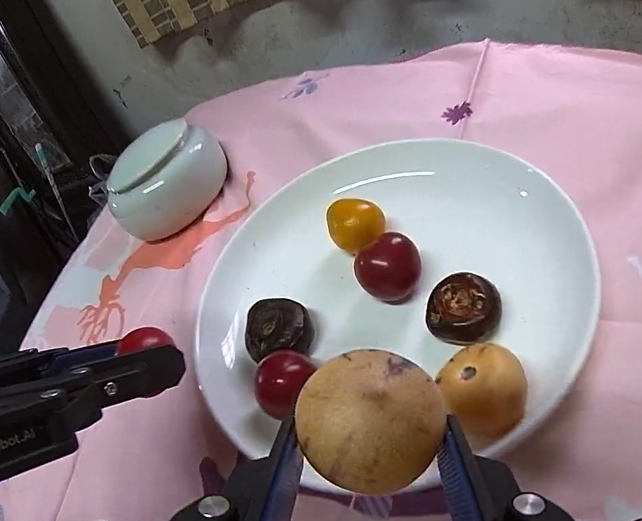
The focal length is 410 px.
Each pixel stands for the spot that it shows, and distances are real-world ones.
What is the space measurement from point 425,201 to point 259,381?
17.3cm

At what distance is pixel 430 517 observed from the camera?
17.0 cm

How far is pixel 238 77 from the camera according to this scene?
1.093 m

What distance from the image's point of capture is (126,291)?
395mm

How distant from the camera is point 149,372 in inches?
5.98

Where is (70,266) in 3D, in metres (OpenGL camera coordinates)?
(-0.334, 0.005, -0.479)

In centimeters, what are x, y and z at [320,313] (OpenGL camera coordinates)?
(-0.1, -3.5, -27.5)

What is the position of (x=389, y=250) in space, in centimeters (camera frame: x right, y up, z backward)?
(3.9, 0.6, -23.7)

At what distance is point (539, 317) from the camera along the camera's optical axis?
0.670ft

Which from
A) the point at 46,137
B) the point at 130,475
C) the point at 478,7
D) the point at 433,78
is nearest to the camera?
the point at 130,475

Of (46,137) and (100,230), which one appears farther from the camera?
(46,137)

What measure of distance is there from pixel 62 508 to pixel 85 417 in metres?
0.266

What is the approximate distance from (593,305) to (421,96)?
11.53 inches

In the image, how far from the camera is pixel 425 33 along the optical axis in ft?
2.703

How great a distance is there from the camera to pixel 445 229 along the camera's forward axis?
275mm

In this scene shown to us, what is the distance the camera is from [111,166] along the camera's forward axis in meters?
1.190

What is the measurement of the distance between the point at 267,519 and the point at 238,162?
1.335ft

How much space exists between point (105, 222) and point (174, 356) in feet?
1.378

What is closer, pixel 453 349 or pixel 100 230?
pixel 453 349

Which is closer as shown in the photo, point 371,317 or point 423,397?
point 423,397

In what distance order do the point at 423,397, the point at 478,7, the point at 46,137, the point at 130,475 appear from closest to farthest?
1. the point at 423,397
2. the point at 130,475
3. the point at 478,7
4. the point at 46,137

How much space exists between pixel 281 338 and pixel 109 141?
1352 millimetres

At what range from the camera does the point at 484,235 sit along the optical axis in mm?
259
